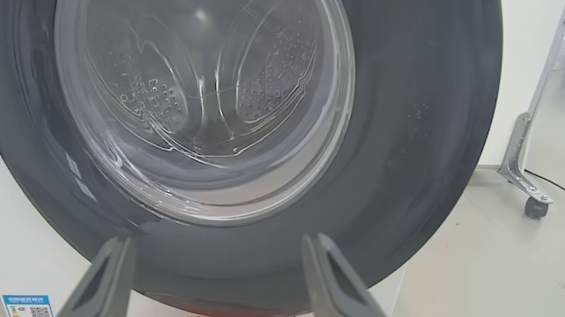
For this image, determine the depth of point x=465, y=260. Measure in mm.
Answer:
963
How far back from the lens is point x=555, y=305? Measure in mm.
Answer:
886
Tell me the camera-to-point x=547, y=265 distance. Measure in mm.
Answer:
989
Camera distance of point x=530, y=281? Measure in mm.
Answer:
938
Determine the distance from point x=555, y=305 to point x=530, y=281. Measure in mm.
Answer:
65
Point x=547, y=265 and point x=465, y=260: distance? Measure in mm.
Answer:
177
